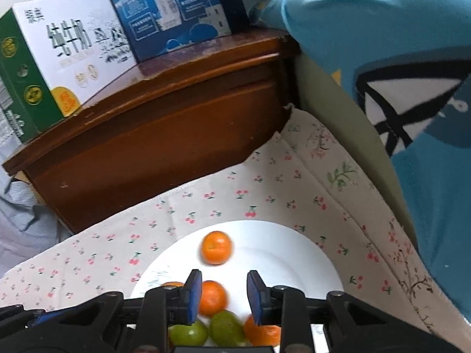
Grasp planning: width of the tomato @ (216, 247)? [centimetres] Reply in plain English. A grasp on the tomato @ (216, 247) requires a jaw opening of about 3.1 centimetres.
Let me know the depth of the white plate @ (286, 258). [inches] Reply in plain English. The camera sees the white plate @ (286, 258) at a depth of 9.4 inches.
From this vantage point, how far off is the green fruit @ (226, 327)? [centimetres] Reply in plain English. The estimated depth of the green fruit @ (226, 327) from the camera is 19.0 centimetres.
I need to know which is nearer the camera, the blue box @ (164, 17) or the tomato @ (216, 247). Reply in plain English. Checking the blue box @ (164, 17) against the tomato @ (216, 247), the one with less depth is the tomato.
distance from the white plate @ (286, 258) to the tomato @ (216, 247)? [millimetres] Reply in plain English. distance from the white plate @ (286, 258) to the tomato @ (216, 247) is roughly 68 millimetres
